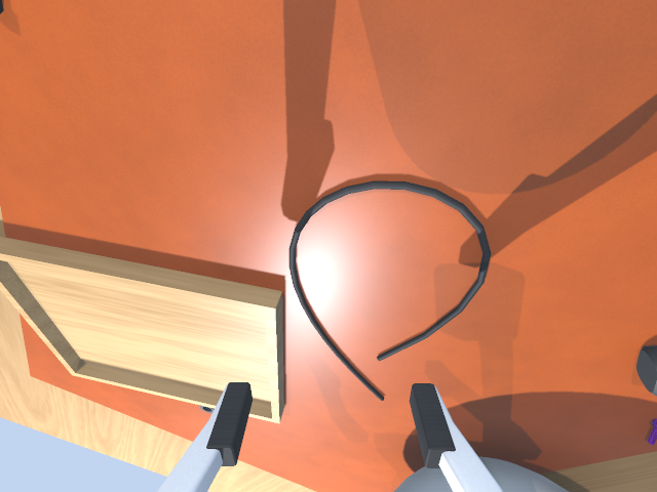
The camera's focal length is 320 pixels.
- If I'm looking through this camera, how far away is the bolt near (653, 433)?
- Roughly 18.6 cm.
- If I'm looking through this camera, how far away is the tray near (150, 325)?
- Roughly 21.4 cm.
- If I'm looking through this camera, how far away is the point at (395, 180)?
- Roughly 12.1 cm.
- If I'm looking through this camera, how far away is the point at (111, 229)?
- Roughly 16.6 cm.
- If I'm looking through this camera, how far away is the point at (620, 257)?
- Roughly 12.4 cm.
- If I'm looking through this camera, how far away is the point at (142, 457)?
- Roughly 44.7 cm.
